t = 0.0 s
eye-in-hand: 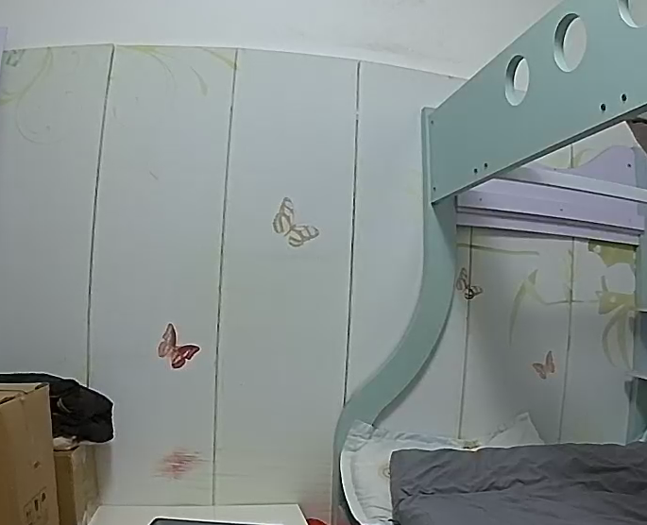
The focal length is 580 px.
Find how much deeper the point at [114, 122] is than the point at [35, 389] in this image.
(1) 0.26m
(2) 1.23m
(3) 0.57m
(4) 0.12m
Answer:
3
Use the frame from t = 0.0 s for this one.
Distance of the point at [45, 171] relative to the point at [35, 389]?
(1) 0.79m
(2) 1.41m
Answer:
1
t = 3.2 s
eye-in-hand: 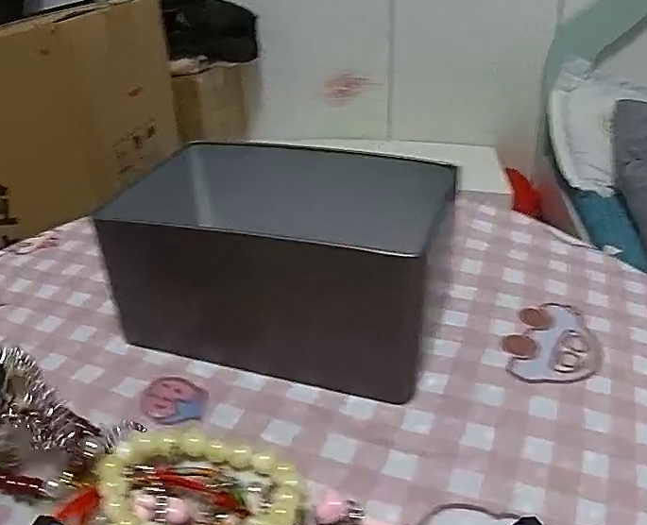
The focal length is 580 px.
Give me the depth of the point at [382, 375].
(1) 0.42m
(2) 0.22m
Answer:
2
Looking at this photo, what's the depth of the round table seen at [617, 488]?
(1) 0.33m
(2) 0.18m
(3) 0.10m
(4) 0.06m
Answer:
2
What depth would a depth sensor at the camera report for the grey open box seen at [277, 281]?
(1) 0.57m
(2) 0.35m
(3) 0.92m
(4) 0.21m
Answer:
4
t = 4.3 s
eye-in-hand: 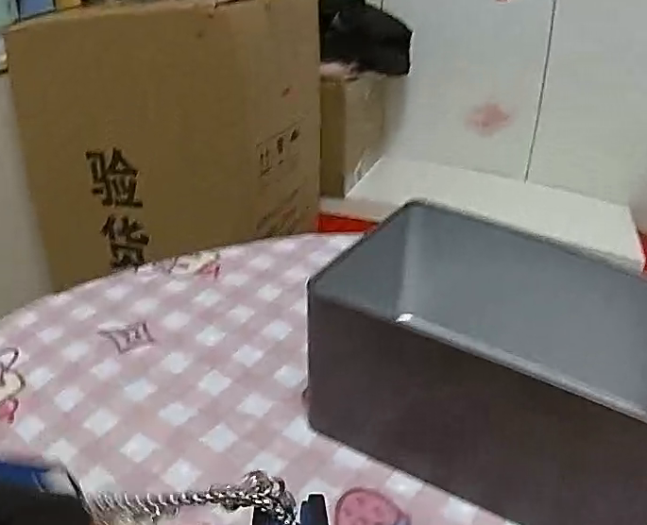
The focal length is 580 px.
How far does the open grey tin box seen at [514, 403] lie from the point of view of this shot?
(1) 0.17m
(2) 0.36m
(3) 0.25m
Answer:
1
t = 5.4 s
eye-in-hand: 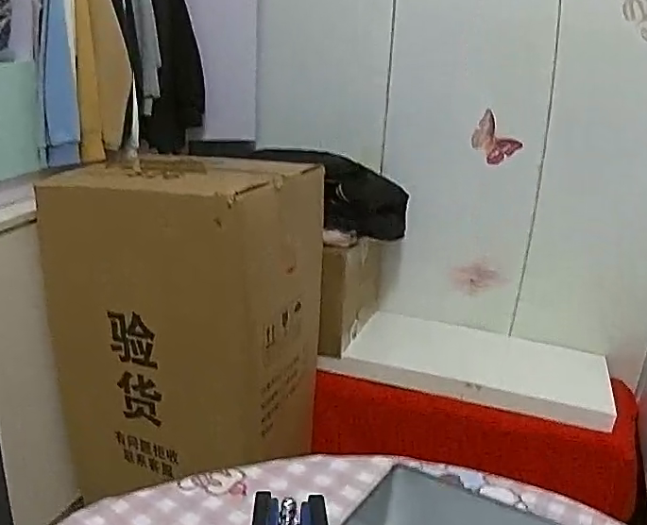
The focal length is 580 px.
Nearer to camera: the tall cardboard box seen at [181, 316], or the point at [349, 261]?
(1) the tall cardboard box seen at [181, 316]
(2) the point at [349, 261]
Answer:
1
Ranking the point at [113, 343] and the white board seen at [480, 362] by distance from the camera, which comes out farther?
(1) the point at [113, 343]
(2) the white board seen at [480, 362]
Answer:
2
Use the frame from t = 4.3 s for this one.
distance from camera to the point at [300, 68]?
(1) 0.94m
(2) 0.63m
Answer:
1
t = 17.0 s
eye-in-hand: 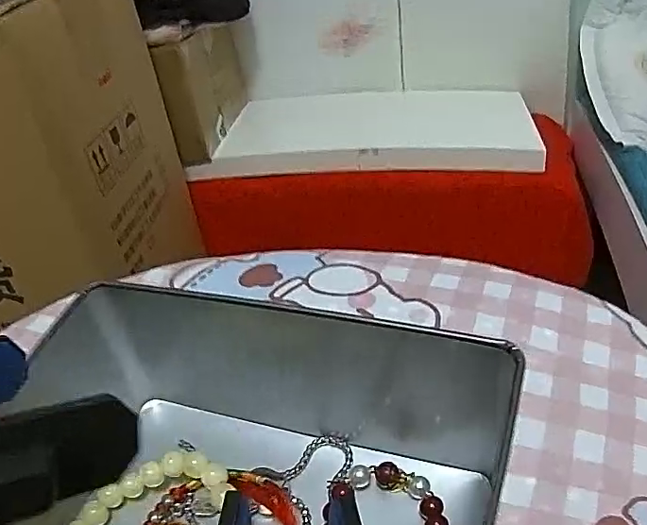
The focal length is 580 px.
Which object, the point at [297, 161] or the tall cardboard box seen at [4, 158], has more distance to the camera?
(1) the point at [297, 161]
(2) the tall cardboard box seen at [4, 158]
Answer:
1
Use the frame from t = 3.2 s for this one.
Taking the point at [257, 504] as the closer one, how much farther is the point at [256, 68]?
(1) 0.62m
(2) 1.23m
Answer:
2
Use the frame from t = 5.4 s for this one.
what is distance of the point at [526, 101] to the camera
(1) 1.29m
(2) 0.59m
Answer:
1
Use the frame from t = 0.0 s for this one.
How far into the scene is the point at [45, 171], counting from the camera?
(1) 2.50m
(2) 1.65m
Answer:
2
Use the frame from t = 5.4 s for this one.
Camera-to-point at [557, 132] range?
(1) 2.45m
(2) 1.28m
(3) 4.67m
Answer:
2
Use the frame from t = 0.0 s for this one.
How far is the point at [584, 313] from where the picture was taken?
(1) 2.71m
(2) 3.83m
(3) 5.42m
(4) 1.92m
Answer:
4
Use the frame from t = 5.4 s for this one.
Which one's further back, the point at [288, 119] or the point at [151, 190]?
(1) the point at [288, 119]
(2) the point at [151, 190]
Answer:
1
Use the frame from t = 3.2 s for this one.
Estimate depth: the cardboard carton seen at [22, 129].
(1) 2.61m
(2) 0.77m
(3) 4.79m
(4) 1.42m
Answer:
2
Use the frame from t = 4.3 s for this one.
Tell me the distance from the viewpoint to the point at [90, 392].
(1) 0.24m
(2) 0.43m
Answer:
1
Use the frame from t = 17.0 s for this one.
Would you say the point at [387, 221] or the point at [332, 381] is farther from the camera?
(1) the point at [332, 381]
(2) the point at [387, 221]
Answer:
2
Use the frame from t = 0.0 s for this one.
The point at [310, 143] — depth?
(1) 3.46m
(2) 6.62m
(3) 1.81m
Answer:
3
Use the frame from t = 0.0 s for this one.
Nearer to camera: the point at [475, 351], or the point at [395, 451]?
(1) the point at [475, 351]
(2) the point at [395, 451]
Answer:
2
